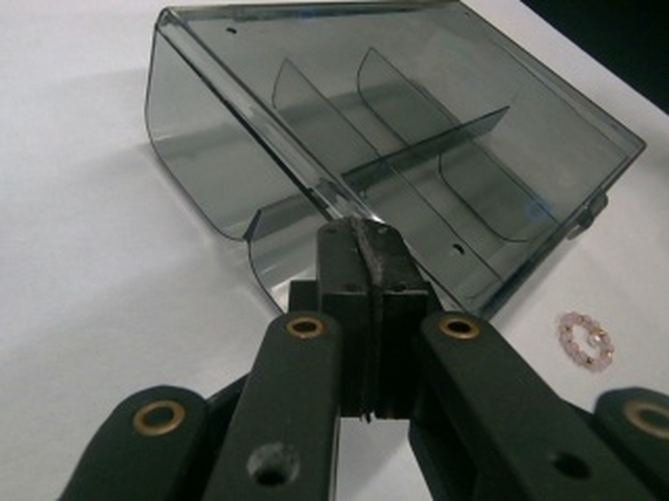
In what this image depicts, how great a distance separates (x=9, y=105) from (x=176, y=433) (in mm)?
148

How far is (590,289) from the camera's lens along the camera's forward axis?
0.229 metres

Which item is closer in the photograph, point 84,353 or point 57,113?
point 84,353

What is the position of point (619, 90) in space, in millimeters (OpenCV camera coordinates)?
(280, -157, 461)

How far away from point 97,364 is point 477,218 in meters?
0.170

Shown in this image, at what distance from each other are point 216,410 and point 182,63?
0.322 feet

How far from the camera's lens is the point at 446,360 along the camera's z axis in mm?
66

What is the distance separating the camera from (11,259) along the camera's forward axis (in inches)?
4.61

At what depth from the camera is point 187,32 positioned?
0.396 feet

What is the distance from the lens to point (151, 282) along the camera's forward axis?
131 millimetres

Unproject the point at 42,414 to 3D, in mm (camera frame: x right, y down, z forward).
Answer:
(-68, 38, 101)

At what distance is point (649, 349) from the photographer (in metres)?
0.221

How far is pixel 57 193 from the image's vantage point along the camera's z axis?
13.5 centimetres

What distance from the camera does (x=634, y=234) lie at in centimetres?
28.7

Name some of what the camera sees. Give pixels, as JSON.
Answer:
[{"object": "box", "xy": [408, 134]}]

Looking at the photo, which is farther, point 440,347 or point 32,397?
point 32,397

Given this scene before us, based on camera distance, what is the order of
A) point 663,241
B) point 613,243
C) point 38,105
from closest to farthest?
1. point 38,105
2. point 613,243
3. point 663,241

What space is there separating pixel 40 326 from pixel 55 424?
0.026 metres
